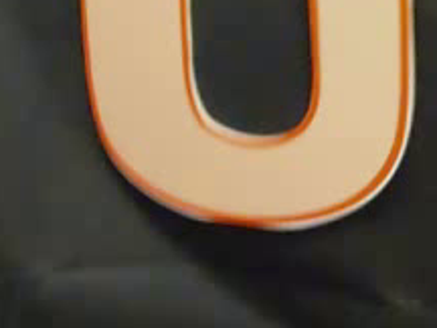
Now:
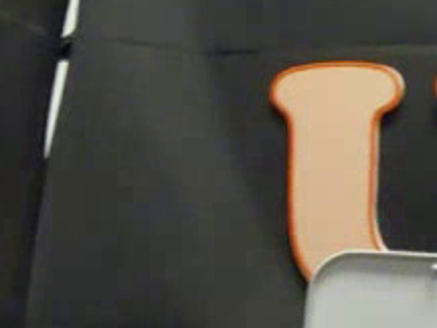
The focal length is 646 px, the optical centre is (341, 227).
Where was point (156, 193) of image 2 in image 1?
out of view
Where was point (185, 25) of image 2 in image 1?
out of view
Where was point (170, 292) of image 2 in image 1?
out of view
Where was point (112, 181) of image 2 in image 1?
out of view
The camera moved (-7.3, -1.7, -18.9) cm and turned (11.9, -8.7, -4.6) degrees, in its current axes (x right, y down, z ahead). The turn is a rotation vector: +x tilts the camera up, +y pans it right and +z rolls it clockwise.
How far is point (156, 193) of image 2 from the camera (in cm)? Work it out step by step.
Same point in image 1: out of view, so can't triangulate
Depth ~ 77.9 cm
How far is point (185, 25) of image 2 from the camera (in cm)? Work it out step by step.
Same point in image 1: out of view, so can't triangulate
Depth ~ 82.5 cm
